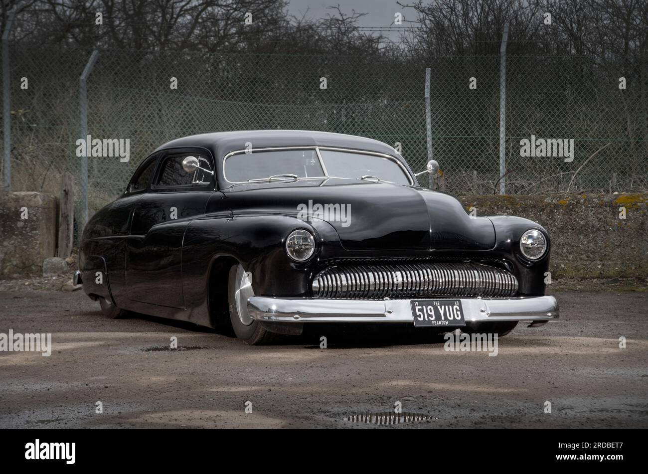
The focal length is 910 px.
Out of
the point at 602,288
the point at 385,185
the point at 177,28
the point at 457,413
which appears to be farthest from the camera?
the point at 177,28

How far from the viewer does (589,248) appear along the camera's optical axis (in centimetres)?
1102

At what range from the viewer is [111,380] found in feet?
15.8

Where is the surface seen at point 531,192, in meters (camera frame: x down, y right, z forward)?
(-0.58, 2.70, 11.90)

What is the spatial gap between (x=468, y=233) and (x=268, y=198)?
140 cm

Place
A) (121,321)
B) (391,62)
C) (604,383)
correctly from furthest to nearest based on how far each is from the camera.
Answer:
(391,62)
(121,321)
(604,383)

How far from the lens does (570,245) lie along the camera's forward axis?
11.0 m

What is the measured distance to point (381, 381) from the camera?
4.66 m

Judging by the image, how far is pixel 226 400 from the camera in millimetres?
4195

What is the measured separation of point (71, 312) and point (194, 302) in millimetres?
2797

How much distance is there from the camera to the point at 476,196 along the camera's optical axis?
11.3 meters

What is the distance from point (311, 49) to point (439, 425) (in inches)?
522

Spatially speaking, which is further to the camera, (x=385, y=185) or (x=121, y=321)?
(x=121, y=321)

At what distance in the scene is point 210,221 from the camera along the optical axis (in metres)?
6.34

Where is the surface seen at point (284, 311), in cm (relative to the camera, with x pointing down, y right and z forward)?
(45, -24, 551)

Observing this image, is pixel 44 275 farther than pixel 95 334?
Yes

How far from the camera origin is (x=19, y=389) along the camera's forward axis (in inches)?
181

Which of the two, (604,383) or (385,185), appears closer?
(604,383)

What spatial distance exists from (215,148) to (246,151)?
0.81ft

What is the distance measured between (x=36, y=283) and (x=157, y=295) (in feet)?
16.0

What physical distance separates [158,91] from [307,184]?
631 centimetres

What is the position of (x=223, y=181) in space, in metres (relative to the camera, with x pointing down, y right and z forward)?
(-0.42, -0.76, 6.89)

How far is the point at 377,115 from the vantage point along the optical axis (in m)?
12.1
